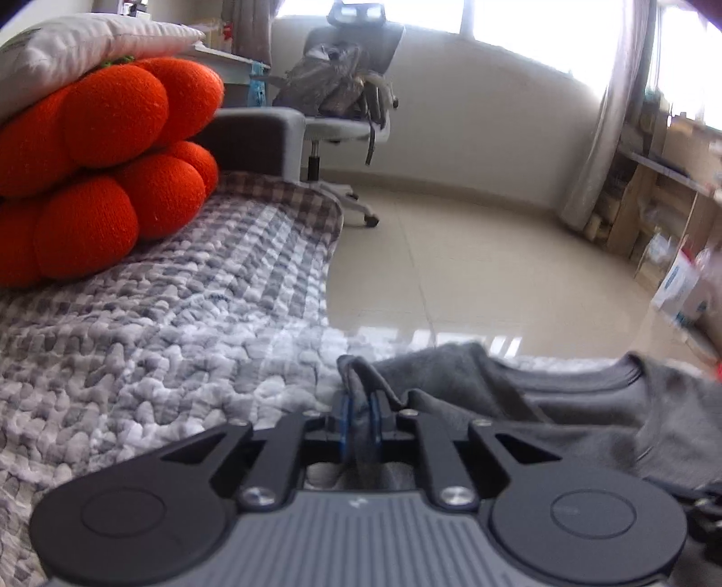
Operator: What's the as-the-crow-flies distance from the grey-white knit blanket at pixel [149, 325] to the tiled floor at pixel [474, 279] (inches)?
Robot: 45.8 inches
Operator: Say which is more distant from the camera: the tiled floor at pixel [474, 279] or the spot at pixel [323, 265].
Robot: the tiled floor at pixel [474, 279]
Operator: The grey-white knit blanket at pixel [149, 325] — depth (inches)?
Robot: 8.8 inches
Operator: What's the distance to the spot at pixel [75, 252] from the camera position (inches)?
Robot: 9.7 inches
Operator: What's the range from the camera to the spot at pixel [414, 391] (inches)?
Robot: 6.5 inches
Operator: How far into the scene is the spot at pixel [408, 207], counting from the camera (inches)?
Robot: 68.7 inches
